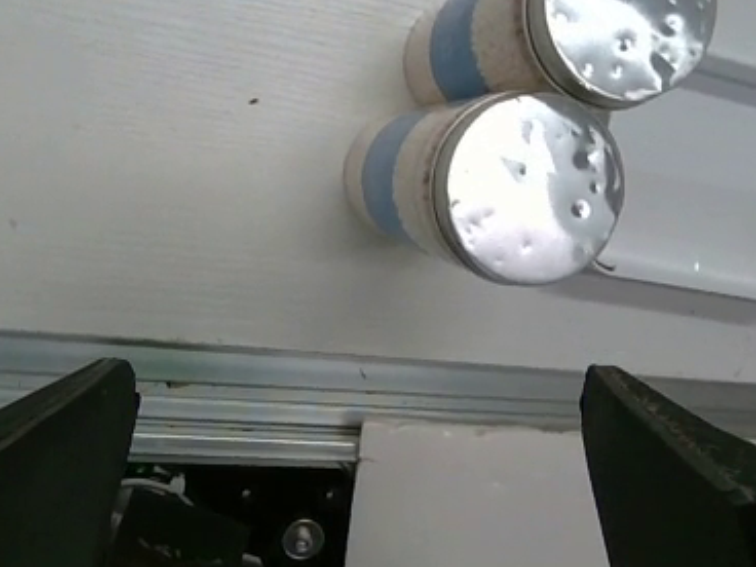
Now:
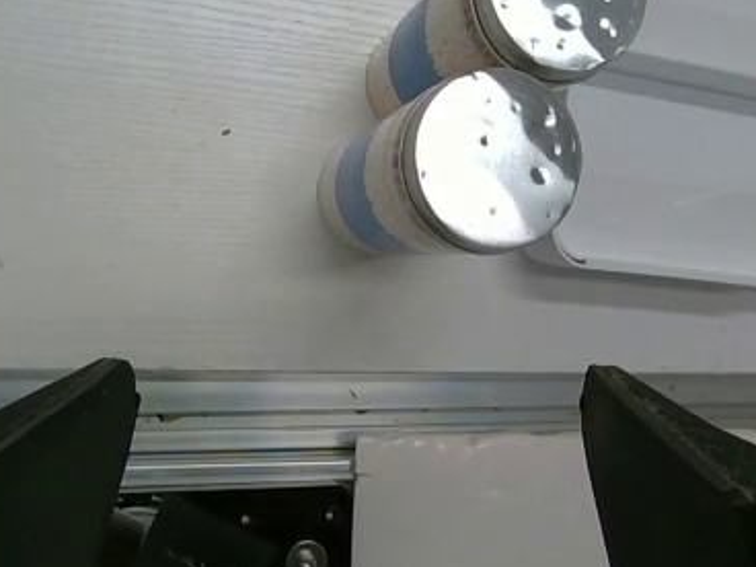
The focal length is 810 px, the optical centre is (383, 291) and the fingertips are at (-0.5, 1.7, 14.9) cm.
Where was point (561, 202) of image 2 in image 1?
[599, 237]
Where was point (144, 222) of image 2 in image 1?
[163, 190]
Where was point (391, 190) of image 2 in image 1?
[419, 205]
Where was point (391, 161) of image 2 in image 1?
[422, 176]
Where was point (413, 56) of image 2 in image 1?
[457, 49]
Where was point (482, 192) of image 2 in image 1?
[516, 224]
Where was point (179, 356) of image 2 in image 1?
[191, 328]
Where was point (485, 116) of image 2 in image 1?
[526, 145]
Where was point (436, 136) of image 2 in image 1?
[472, 168]
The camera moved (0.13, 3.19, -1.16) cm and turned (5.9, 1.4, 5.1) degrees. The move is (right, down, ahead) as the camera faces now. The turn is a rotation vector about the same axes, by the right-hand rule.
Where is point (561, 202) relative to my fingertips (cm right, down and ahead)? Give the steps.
In image 1: (599, 237)
Lens distortion: small
With the camera's turn undone = (599, 237) rotated by (-5.9, -1.4, -5.1) degrees = (575, 303)
Parallax in y = 303 - 202 = 101 px
Pixels from centre = 303 - 291 = 12 px
Depth = (focal length * move down - pixels from centre * move ahead) / parallax = (810 * 3.19 - 12 * (-1.16)) / 101 = (2583.9 - (-13.92)) / 101 = 2597.82 / 101 = 25.7 cm
Right of the camera = (x - centre x) * depth / focal length = (561 - 383) * 25.7 / 810 = 5.6 cm
Down from the camera = (y - centre y) * depth / focal length = (202 - 291) * 25.7 / 810 = -2.8 cm
Offset = (right, down, depth) - fingertips = (5.6, -2.8, 25.7) - (-0.5, 1.7, 14.9) = (6.1, -4.5, 10.8) cm
Would the fingertips close on that exact spot? no
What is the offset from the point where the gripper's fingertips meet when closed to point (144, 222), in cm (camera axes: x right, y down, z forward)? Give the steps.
In image 1: (163, 190)
Lens distortion: small
With the camera's turn undone = (163, 190) rotated by (-5.9, -1.4, -5.1) degrees = (139, 294)
Parallax in y = 294 - 222 = 72 px
Pixels from centre = 294 - 291 = 3 px
Depth = (focal length * move down - pixels from centre * move ahead) / parallax = (810 * 3.19 - 3 * (-1.16)) / 72 = (2583.9 - (-3.48)) / 72 = 2587.38 / 72 = 35.9 cm
Right of the camera = (x - centre x) * depth / focal length = (144 - 383) * 35.9 / 810 = -10.6 cm
Down from the camera = (y - centre y) * depth / focal length = (222 - 291) * 35.9 / 810 = -3.1 cm
Offset = (right, down, depth) - fingertips = (-10.6, -3.1, 35.9) - (-0.5, 1.7, 14.9) = (-10.1, -4.8, 21.0) cm
Would the fingertips close on that exact spot? no
